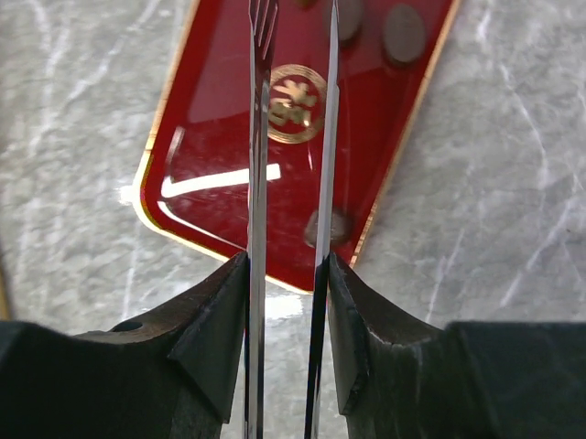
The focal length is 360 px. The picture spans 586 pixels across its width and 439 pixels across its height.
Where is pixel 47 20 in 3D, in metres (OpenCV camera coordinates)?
(-0.206, -0.161, 0.291)

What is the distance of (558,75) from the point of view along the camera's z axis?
228mm

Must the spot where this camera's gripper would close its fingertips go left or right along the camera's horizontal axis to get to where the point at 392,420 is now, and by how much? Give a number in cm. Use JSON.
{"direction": "right", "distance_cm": 2.0}

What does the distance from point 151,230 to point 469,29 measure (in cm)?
27.0

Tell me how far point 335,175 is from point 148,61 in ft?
0.559

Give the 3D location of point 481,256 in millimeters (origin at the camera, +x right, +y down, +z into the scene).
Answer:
(123, 26, 242)

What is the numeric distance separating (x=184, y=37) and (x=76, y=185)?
15.1cm

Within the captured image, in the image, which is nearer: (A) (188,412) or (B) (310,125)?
(A) (188,412)

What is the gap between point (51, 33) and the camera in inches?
11.44

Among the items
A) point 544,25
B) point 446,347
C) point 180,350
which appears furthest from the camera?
point 544,25

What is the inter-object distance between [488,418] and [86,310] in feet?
1.112

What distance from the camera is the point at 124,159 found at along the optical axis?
0.285 metres

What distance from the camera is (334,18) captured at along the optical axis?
0.810 feet

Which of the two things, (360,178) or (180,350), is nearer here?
(180,350)

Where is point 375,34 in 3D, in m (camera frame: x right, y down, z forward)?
(0.052, -0.126, 0.245)

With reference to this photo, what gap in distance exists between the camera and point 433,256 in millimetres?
248

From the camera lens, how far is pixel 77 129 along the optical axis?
0.291 m

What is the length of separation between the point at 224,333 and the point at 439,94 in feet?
0.704

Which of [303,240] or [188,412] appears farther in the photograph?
[303,240]

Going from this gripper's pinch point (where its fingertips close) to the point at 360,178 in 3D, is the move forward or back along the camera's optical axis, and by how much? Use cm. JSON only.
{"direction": "forward", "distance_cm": 10.2}

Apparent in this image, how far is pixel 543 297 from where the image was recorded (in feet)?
0.777

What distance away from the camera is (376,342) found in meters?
0.061

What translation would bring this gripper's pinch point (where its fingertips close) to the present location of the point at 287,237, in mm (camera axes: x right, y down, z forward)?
(-4, -4, 114)

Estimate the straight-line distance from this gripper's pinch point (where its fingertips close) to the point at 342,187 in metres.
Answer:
0.117

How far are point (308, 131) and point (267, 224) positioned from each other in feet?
0.240

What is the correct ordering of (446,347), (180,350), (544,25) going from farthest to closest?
(544,25)
(180,350)
(446,347)

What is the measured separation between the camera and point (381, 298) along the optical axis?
9.6cm
